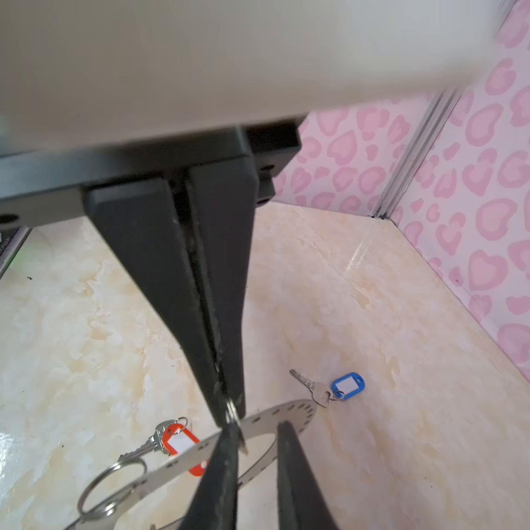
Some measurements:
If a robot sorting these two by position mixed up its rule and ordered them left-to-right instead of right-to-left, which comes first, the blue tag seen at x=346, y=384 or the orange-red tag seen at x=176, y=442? the orange-red tag
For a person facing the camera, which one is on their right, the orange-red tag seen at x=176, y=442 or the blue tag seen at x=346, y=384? the orange-red tag
